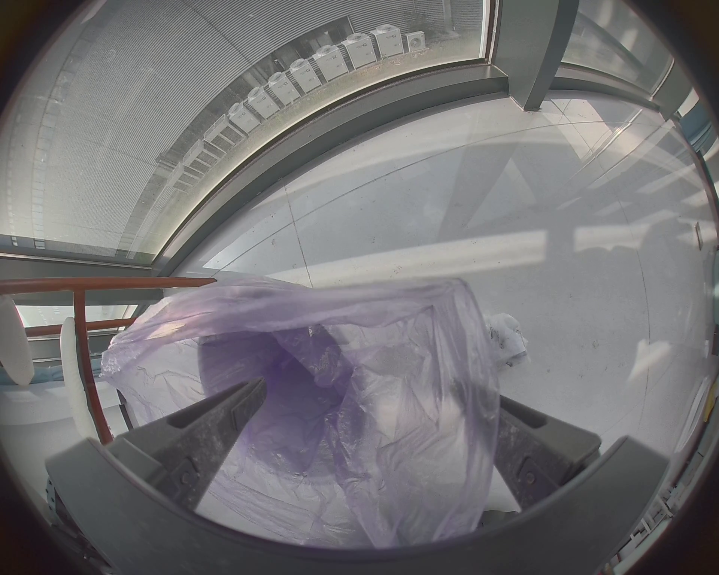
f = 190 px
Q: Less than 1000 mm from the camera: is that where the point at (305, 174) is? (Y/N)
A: Y
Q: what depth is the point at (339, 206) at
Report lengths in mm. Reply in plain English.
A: Roughly 396 mm from the viewpoint.
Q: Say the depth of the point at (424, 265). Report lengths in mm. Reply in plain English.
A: I'd say 346 mm.
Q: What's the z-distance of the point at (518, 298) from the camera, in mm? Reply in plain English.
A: Estimated at 294 mm.
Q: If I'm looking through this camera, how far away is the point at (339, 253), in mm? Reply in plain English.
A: It's roughly 393 mm from the lens.
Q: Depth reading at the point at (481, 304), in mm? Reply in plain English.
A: It's 314 mm away.
